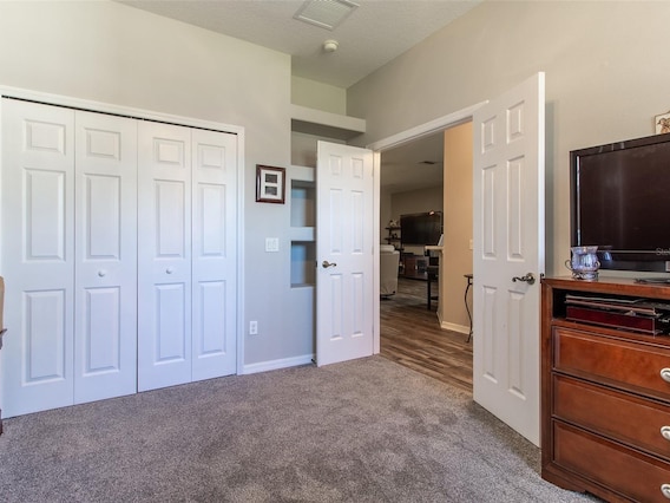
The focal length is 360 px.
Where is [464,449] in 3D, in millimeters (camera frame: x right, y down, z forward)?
(678, 1045, 1922)

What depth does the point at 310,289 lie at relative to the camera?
3.35 m

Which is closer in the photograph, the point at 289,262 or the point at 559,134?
the point at 559,134

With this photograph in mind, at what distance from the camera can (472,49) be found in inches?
103

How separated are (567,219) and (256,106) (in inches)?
96.7

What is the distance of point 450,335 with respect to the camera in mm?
4326

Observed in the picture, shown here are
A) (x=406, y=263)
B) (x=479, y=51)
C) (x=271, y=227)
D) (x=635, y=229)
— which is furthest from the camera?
(x=406, y=263)

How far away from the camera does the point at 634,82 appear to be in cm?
178

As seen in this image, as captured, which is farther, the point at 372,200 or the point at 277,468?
the point at 372,200

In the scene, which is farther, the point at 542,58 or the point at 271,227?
the point at 271,227

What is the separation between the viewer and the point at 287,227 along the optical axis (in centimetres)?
322

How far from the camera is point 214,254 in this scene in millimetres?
2883

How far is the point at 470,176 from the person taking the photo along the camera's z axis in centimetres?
457

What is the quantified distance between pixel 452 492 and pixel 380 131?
117 inches

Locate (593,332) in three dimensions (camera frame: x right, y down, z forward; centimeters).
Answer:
(106, 33, 152)

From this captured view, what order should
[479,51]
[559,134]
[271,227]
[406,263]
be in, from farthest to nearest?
[406,263] > [271,227] > [479,51] > [559,134]

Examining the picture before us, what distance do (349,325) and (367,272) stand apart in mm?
542

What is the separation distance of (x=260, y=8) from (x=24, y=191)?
2.02m

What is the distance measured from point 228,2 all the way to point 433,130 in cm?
179

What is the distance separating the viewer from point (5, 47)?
7.07ft

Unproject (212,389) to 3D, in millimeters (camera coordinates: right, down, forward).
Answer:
(-925, 1036, 2663)

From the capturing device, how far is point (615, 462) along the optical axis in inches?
56.9

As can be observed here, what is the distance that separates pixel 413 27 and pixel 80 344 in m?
3.40
